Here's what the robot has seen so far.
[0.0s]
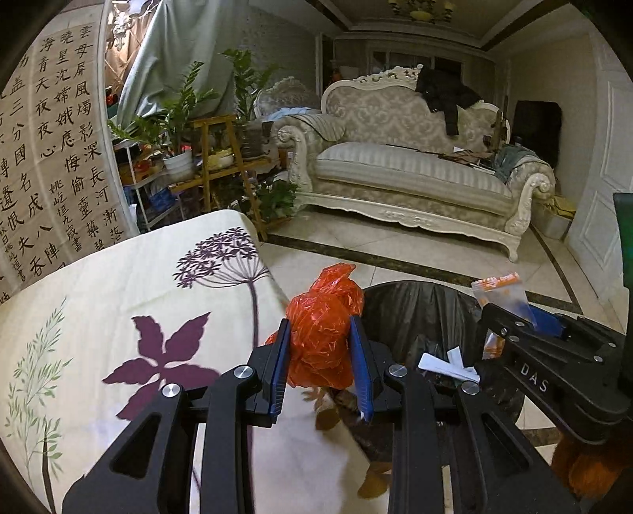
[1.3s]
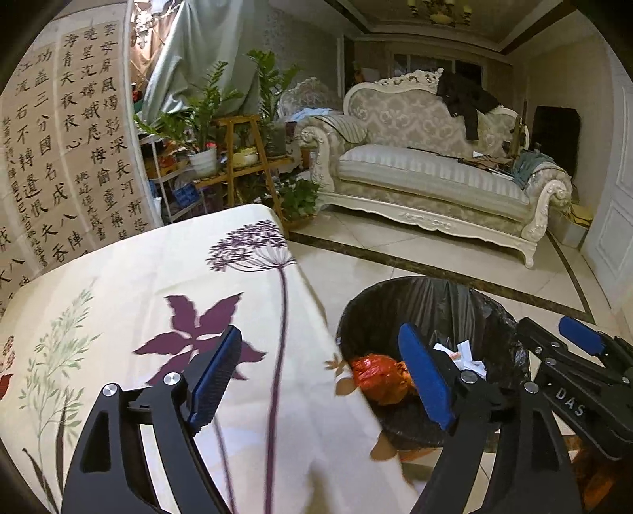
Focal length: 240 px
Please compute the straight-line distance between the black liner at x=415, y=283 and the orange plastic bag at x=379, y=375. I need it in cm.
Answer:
18.5
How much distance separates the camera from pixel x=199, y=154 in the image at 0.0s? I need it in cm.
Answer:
101.6
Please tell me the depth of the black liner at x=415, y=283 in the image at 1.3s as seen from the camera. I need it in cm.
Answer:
37.4
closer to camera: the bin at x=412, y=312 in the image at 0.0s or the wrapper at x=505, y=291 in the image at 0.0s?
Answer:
wrapper
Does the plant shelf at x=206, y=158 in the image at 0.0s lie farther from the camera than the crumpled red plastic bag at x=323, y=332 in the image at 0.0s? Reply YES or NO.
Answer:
YES
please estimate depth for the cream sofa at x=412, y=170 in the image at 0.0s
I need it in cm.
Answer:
123.8
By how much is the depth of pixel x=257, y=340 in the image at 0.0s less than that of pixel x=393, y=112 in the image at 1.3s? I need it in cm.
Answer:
143.6
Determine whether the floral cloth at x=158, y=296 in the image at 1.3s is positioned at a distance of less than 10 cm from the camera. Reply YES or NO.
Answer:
NO
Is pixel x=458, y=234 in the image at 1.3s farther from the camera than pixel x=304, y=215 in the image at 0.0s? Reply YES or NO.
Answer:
NO
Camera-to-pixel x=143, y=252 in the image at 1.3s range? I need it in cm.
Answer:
32.3
